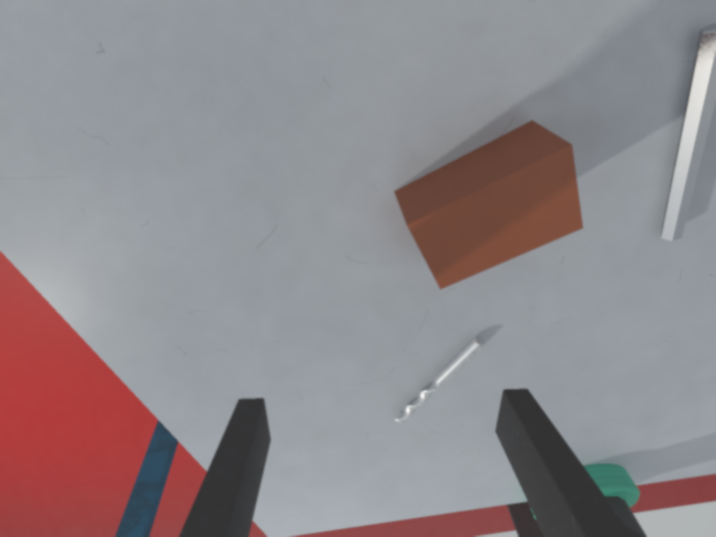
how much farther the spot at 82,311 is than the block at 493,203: 4.1 centimeters.
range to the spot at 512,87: 10.8 centimeters.
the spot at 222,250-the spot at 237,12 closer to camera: The spot at 237,12.
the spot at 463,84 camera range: 10.6 centimeters.
